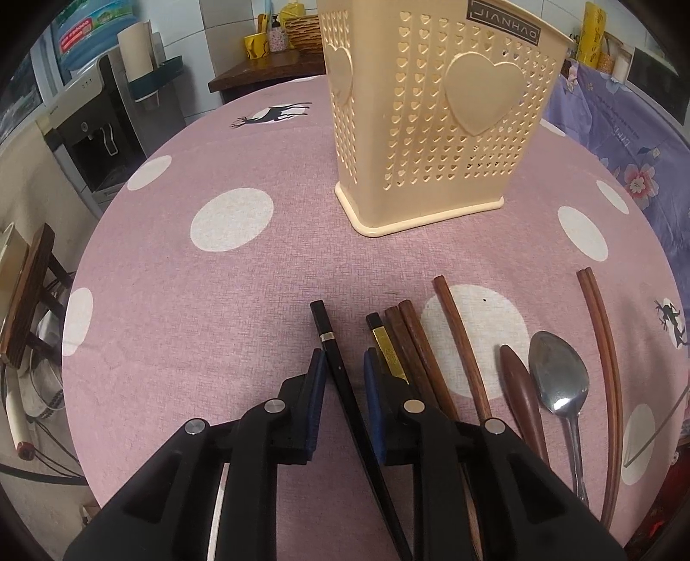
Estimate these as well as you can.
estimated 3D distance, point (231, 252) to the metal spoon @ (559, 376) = 22.0 centimetres
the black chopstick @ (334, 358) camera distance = 12.7 centimetres
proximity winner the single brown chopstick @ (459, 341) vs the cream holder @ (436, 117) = the cream holder
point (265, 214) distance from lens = 18.4 centimetres
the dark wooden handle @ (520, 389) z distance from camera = 10.5 centimetres
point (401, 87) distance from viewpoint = 8.5 centimetres
